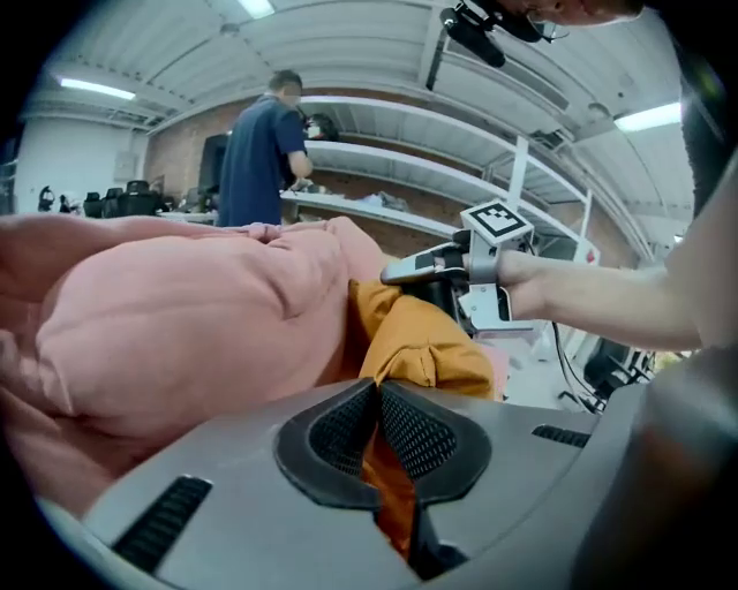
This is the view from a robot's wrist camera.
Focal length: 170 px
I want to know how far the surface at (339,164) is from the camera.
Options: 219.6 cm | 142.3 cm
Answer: 142.3 cm
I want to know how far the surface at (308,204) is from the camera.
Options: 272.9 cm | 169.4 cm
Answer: 169.4 cm
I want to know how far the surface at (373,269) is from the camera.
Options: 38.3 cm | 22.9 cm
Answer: 38.3 cm
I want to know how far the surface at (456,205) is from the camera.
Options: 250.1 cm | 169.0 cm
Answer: 169.0 cm
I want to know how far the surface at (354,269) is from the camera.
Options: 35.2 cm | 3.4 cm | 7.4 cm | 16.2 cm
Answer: 35.2 cm
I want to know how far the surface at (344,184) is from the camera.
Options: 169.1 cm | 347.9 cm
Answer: 169.1 cm
